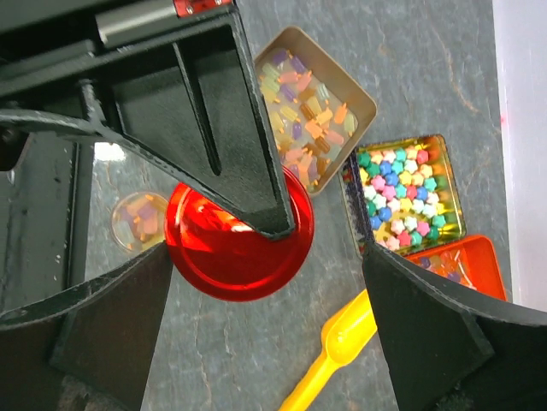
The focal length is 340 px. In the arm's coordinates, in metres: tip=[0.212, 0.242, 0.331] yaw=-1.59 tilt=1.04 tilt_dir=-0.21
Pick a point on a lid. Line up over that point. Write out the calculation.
Lid: pixel (230, 253)
Where the gripper would land: (267, 253)
Gap right in the picture ≈ -0.017 m
Gap up in the picture ≈ 0.001 m
Picture right, in the arm's axes = (cos(yaw), sin(yaw)) = (cos(-1.59), sin(-1.59)) = (-0.019, -1.000)
Picture up, in the arm's axes = (-sin(yaw), cos(yaw)) = (1.000, -0.019)
Move = gap right × picture right + gap up × picture up = -0.017 × (-0.019, -1.000) + 0.001 × (1.000, -0.019) = (0.001, 0.017) m
Goal = tip + move = (0.212, 0.242) + (0.001, 0.017) = (0.213, 0.259) m
Length of the move = √(0.001² + 0.017²) = 0.017 m
Lined up to begin with (within 0.02 m)? 0.017 < 0.02, so yes
